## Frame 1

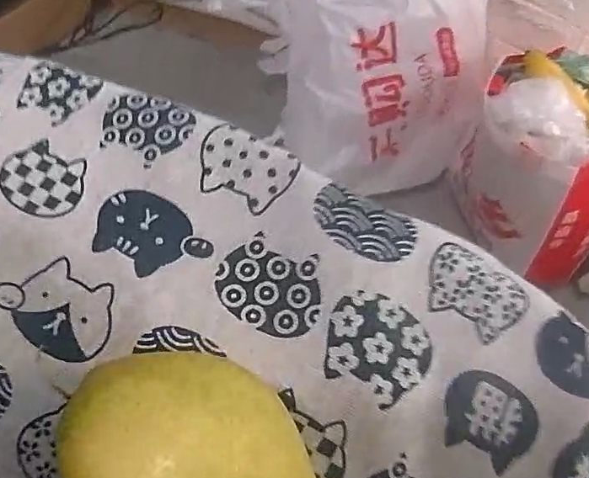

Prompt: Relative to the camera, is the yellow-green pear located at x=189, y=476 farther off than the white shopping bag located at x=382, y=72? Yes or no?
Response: no

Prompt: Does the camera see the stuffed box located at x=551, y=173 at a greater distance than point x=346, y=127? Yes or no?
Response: no

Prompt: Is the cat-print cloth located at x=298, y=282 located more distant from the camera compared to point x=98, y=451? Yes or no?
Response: yes

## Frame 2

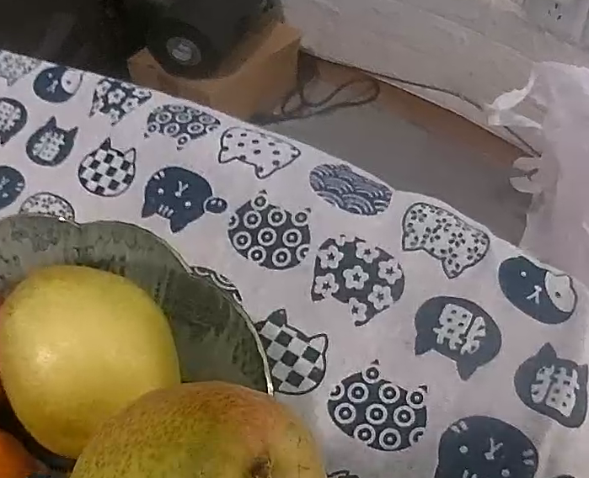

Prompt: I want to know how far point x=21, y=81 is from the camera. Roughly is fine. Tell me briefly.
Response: Looking through the camera, point x=21, y=81 is about 13 inches away.

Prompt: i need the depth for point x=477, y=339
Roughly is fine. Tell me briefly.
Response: Measured from the camera, point x=477, y=339 is 8 inches away.

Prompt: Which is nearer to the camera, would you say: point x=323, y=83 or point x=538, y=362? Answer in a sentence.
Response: In the depth comparison of point x=323, y=83 and point x=538, y=362, the closer one is point x=538, y=362.

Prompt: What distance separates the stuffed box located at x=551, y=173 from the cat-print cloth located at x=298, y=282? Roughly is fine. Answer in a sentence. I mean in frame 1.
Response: distance from the stuffed box located at x=551, y=173 to the cat-print cloth located at x=298, y=282 is roughly 14 inches

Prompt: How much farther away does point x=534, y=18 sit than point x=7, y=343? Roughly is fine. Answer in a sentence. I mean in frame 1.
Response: The camera's distance to point x=534, y=18 is greater than its distance to point x=7, y=343 by 16 inches.

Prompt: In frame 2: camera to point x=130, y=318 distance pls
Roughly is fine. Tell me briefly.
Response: From the lens, point x=130, y=318 is about 7 inches away.

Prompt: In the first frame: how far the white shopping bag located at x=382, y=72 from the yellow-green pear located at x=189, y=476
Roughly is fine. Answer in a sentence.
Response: The Euclidean distance from the white shopping bag located at x=382, y=72 to the yellow-green pear located at x=189, y=476 measures 21 inches.

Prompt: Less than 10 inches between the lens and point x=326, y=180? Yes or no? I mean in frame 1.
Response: yes

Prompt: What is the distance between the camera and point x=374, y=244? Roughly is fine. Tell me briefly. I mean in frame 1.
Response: The picture puts point x=374, y=244 at a depth of 8 inches.

